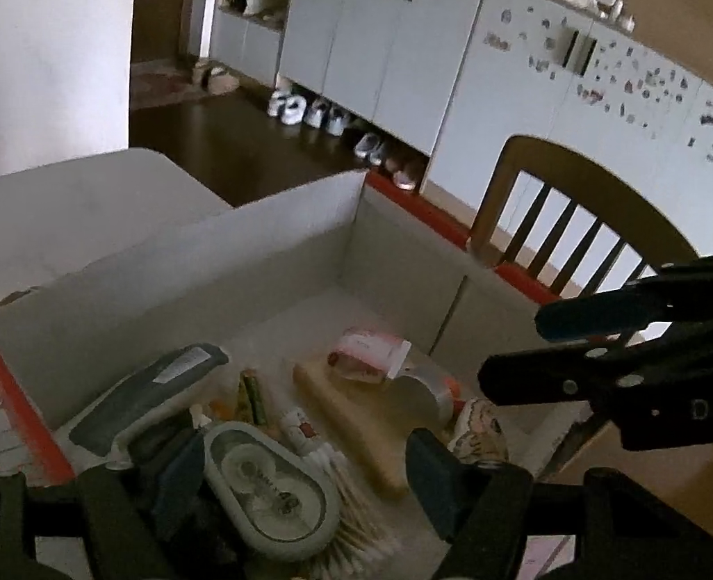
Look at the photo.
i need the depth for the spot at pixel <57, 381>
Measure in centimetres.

Roughly 24 cm from the viewpoint.

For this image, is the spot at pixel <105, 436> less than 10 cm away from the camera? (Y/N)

N.

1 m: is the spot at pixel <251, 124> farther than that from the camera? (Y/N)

Y.

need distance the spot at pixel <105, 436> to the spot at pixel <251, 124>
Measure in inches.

That's roughly 93 in.

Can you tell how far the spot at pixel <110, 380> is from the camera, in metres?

It's 0.28 m away.

